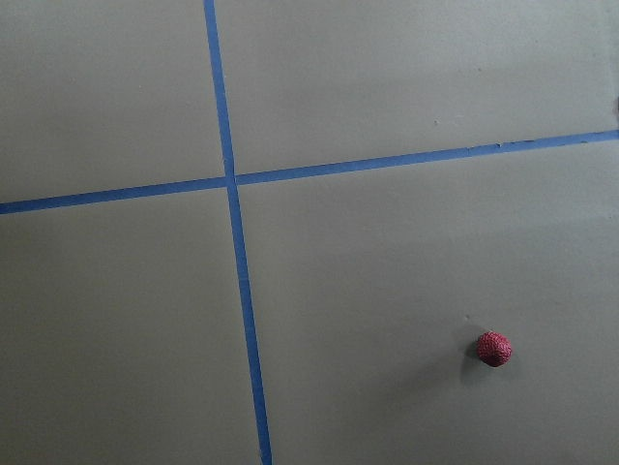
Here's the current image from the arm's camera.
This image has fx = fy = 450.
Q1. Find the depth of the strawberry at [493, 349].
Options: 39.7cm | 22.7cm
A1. 39.7cm

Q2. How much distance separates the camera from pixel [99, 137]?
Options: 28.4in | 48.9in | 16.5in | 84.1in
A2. 16.5in

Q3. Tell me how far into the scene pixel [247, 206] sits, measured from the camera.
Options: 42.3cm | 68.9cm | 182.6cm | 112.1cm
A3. 42.3cm

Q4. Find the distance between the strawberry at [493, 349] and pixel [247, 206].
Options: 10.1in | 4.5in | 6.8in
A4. 10.1in

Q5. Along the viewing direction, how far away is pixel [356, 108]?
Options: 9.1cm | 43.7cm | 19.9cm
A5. 43.7cm

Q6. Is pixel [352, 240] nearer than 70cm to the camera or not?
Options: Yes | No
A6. Yes

